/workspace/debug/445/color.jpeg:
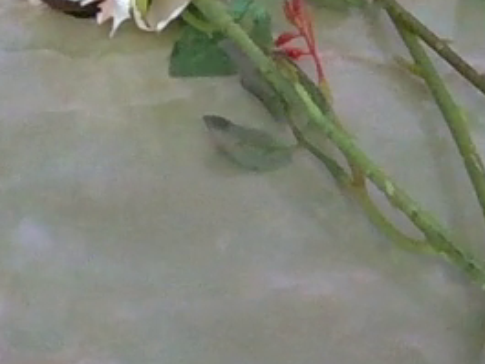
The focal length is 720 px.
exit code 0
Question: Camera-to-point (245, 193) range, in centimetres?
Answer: Roughly 22.0 centimetres from the viewpoint.

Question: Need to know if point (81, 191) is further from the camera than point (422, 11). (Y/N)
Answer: N.

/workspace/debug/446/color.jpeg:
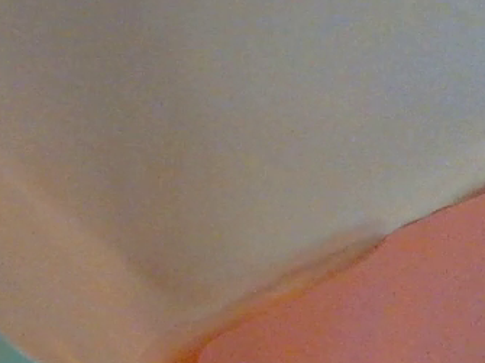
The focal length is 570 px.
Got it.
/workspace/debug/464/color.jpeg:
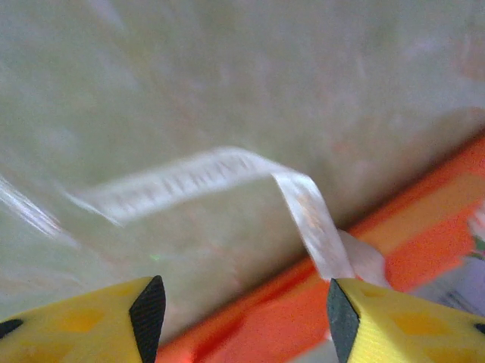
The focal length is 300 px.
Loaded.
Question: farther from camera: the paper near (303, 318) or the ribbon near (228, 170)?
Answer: The paper lies farther out.

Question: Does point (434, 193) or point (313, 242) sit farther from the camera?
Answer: Point (434, 193) is further.

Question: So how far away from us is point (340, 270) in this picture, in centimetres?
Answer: 23.2 centimetres.

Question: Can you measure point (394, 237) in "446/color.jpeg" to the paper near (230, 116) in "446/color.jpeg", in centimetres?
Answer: roughly 7.3 centimetres

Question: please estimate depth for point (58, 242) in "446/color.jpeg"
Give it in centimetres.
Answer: 7.9 centimetres, roughly.

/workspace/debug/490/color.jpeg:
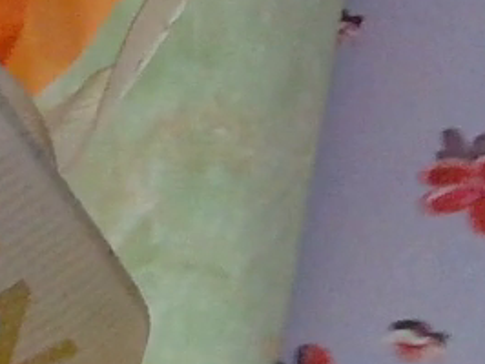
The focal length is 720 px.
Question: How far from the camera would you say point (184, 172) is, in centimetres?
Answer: The camera is 35.8 centimetres from point (184, 172).

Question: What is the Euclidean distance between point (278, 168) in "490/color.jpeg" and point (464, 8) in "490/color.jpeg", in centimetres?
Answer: About 22.7 centimetres apart.

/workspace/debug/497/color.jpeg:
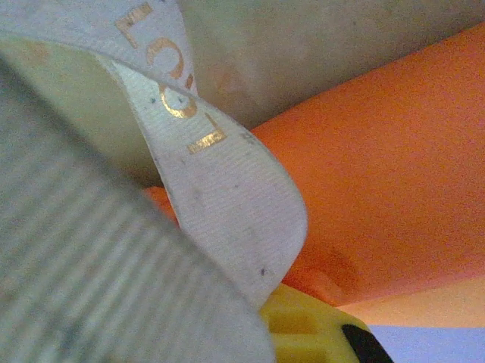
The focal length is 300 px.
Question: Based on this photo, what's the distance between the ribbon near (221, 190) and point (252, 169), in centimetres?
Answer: Estimated: 0.9 centimetres.

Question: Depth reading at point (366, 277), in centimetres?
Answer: That's 8.2 centimetres.

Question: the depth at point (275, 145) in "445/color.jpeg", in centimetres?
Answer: Estimated at 23.3 centimetres.

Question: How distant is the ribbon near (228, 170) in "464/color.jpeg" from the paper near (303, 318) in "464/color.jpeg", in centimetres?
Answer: Roughly 20.7 centimetres.

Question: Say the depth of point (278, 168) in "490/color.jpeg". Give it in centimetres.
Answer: Point (278, 168) in "490/color.jpeg" sits about 50.4 centimetres away.

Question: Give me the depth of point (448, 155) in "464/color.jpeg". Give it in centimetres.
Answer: Looks like 31.0 centimetres.

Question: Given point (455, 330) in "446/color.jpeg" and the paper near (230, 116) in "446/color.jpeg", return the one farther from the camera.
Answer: It's point (455, 330) in "446/color.jpeg".

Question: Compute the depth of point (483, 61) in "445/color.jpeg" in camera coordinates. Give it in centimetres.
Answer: About 26.5 centimetres.

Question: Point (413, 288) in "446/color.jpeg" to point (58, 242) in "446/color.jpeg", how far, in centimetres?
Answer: ~11.8 centimetres

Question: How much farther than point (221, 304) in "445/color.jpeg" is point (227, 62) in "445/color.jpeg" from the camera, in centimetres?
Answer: I'd say 6.6 centimetres.

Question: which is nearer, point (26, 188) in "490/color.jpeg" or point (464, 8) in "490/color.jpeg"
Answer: Should be point (26, 188) in "490/color.jpeg".

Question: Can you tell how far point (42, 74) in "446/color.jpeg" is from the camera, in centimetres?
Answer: About 7.0 centimetres from the camera.

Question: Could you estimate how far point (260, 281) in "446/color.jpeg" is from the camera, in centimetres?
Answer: Close to 11.6 centimetres.

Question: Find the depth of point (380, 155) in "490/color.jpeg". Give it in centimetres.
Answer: Around 63.0 centimetres.

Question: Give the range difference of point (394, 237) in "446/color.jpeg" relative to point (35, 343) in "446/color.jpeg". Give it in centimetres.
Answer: It's 7.3 centimetres deeper.

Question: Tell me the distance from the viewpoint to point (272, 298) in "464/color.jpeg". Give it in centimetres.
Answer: 26.3 centimetres from the camera.

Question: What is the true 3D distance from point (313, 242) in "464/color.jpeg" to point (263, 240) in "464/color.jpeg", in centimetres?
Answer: That's roughly 4.8 centimetres.

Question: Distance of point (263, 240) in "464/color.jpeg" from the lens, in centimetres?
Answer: It's 25.1 centimetres away.

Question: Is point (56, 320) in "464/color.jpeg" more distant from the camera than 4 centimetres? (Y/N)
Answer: Y.

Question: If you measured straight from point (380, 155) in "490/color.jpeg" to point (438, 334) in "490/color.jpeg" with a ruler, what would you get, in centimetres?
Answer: Approximately 15.1 centimetres.

